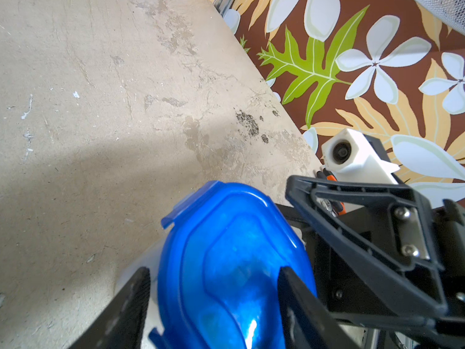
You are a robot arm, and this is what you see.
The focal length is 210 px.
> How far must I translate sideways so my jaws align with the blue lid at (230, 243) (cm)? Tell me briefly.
Roughly 0.7 centimetres right.
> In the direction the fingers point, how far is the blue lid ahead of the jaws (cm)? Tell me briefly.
About 0.7 centimetres.
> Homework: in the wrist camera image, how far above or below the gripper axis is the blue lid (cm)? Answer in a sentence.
Shift 1.4 centimetres up to line up.
